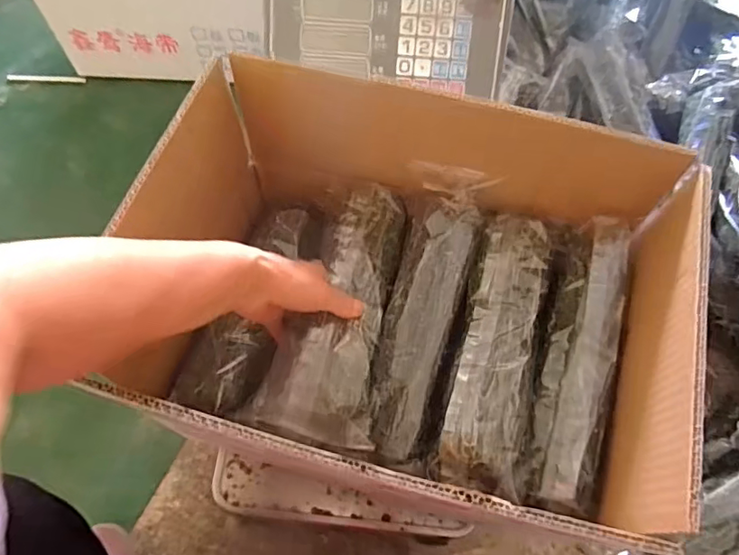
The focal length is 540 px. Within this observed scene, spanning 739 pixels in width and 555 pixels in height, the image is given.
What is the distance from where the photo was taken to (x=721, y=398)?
758 millimetres

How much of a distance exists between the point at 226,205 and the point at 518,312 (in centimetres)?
31.3

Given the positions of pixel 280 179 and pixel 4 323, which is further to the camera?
pixel 280 179

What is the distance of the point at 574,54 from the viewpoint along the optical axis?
3.208 ft

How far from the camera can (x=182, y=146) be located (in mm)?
435

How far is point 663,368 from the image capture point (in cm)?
38.1

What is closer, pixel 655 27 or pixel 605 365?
pixel 605 365

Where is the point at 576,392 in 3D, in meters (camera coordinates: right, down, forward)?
(0.169, 0.094, 0.442)

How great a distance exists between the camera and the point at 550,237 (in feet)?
1.743

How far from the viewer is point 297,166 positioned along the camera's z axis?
0.564 meters

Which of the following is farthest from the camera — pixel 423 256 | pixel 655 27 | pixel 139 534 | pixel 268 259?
pixel 655 27

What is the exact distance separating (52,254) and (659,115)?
93.7 cm

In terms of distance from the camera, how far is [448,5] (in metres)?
0.523

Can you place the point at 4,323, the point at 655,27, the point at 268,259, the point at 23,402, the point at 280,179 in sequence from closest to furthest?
the point at 4,323, the point at 268,259, the point at 280,179, the point at 23,402, the point at 655,27

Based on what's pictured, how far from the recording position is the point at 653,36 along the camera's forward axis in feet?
3.304

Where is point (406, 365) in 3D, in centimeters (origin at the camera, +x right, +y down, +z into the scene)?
(3.2, 7.6, 46.6)

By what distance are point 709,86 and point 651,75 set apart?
0.159m

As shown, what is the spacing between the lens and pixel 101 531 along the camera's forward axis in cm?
63.4

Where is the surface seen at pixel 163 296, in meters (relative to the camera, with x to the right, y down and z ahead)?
(-0.119, 0.011, 0.309)

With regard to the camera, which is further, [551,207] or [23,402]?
[23,402]

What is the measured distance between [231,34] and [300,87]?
494 mm

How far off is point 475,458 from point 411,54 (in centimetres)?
38.7

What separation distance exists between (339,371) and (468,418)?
11.0 cm
